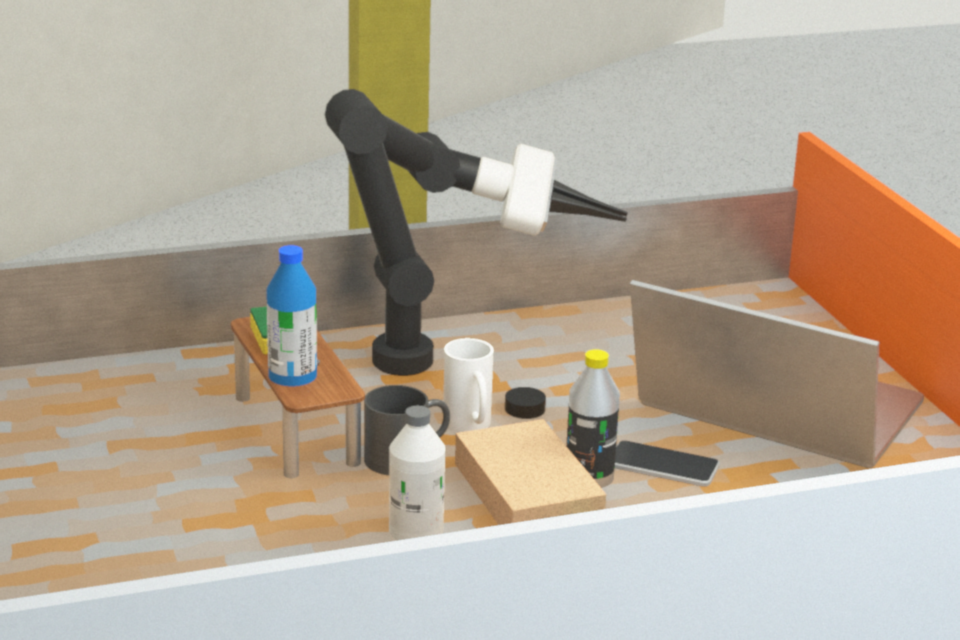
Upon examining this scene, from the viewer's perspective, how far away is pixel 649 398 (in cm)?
259.2

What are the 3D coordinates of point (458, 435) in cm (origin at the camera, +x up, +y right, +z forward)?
(-15.3, -2.8, 241.1)

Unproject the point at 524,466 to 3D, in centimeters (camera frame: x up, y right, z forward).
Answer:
(-18.8, 5.7, 234.3)

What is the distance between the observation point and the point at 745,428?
2532mm

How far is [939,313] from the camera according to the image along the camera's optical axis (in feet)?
8.504

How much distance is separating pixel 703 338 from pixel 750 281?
567mm

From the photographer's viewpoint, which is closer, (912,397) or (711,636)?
(711,636)

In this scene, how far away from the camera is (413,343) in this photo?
8.745 feet

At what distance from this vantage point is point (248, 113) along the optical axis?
18.687ft

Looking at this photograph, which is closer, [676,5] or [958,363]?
[958,363]

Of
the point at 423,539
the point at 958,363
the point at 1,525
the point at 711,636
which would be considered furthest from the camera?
the point at 958,363

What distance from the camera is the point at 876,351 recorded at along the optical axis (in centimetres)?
232.4

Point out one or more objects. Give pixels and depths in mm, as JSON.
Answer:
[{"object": "bottle", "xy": [291, 322], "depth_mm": 2344}, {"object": "phone", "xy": [665, 463], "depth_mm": 2441}]

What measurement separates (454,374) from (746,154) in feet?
12.590

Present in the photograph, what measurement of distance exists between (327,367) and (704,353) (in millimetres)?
511

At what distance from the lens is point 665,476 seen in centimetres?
241.7

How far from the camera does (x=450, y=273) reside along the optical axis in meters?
2.821

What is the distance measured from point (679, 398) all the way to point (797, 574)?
68.7 centimetres
